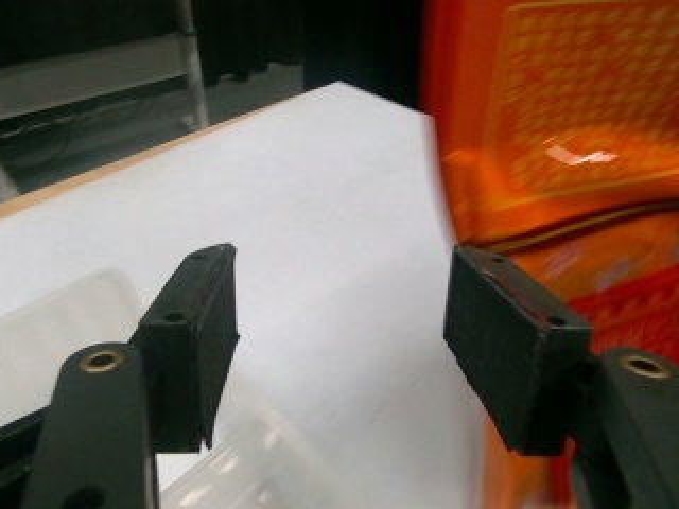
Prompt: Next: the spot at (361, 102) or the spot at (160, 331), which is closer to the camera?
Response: spot at (160, 331)

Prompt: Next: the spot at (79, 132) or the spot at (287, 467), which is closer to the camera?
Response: spot at (287, 467)

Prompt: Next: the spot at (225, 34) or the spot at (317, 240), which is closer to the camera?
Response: spot at (317, 240)

